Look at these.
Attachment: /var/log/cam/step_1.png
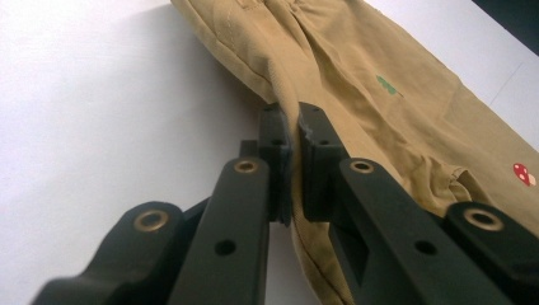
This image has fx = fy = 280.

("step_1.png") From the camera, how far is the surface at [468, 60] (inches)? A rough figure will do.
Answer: About 14 inches from the camera.
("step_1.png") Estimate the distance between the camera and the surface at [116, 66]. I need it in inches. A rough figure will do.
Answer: 7 inches from the camera.
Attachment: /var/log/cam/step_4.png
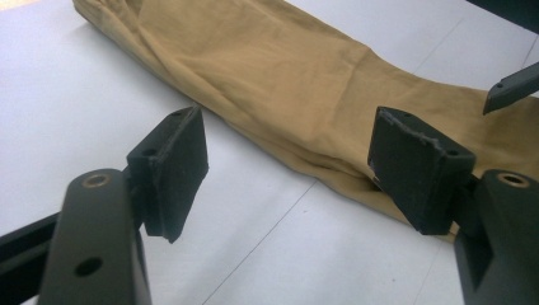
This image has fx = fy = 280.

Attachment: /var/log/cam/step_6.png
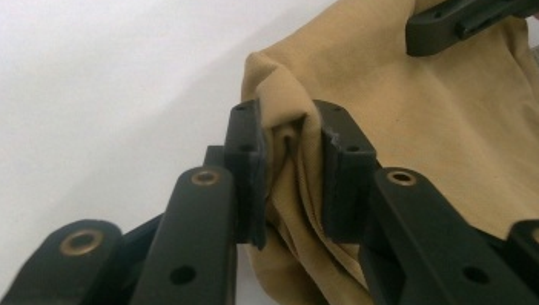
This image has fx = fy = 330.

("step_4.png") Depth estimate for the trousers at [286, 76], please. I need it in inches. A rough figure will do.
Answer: The depth is 9 inches.
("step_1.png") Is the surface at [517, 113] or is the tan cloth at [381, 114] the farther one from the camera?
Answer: That's the surface at [517, 113].
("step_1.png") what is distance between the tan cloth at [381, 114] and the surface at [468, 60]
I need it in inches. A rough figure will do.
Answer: Looks like 9 inches.
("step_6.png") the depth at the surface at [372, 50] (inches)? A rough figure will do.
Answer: Estimated at 5 inches.
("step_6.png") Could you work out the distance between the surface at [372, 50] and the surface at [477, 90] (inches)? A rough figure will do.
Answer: Estimated: 3 inches.
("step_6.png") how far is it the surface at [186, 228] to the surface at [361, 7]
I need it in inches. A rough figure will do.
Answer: The distance is about 4 inches.
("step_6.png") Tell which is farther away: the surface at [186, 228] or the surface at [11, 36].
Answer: The surface at [11, 36] is the more distant one.
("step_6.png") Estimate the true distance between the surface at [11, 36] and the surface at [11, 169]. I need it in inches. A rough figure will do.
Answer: roughly 3 inches
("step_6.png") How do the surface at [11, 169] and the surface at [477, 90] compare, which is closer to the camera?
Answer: The surface at [11, 169] is nearer.
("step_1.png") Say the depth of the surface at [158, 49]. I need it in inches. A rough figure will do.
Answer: It's about 8 inches away.
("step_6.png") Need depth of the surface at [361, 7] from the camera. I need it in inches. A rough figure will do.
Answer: About 5 inches from the camera.
